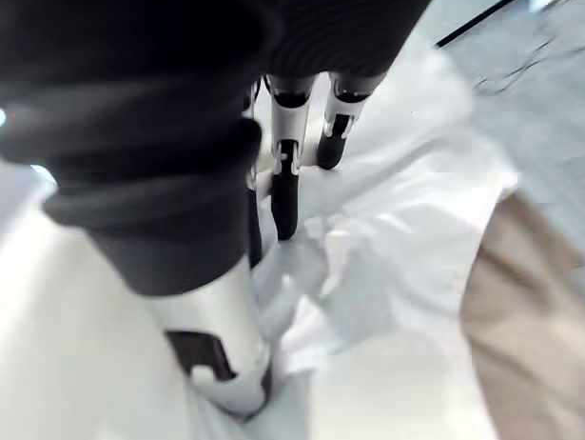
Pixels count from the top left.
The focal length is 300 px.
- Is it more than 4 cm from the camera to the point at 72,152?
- Yes
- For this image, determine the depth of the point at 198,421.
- Approximately 8.3 cm
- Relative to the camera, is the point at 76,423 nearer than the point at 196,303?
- No
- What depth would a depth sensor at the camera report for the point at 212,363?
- Approximately 8.5 cm
